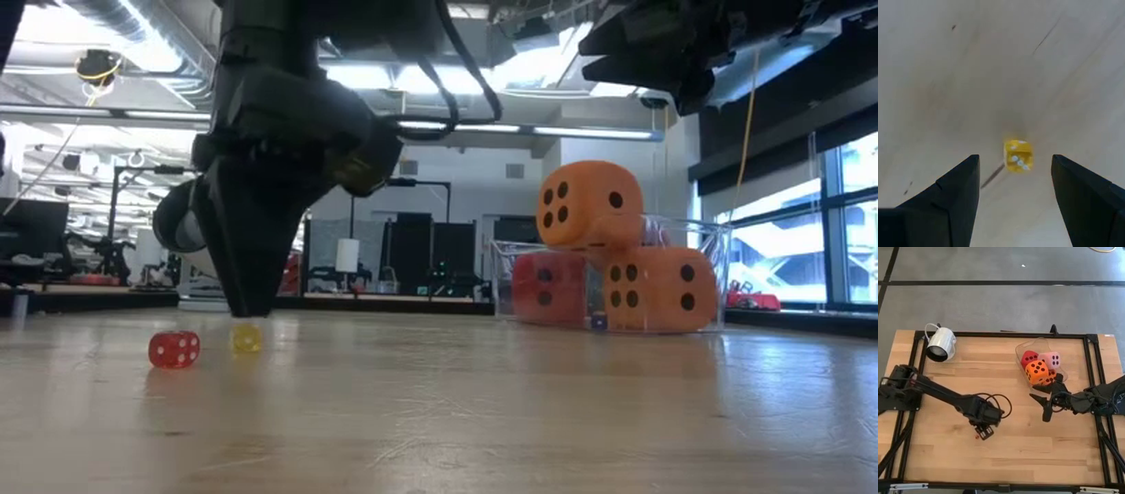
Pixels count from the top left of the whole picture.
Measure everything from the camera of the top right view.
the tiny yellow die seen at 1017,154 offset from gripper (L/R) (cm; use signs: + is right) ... 0.4
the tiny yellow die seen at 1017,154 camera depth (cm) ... 13.0
